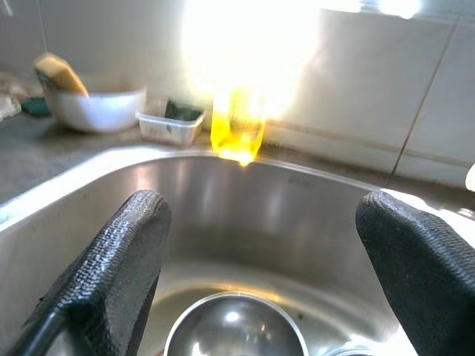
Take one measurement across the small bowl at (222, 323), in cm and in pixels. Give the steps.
Actual span ~ 14.0 cm
Endpoints: (174, 323), (295, 323)
Span in the image = 295 - 174 = 121 px
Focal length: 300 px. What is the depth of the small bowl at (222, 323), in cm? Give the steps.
Depth = focal length * actual span / span in the image = 300 * 14.0 / 121 = 34.7 cm
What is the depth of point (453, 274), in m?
0.061
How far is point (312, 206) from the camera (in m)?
0.404
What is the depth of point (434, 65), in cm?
35.3
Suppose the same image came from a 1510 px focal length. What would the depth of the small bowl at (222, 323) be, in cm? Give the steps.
Depth = focal length * actual span / span in the image = 1510 * 14.0 / 121 = 174.7 cm
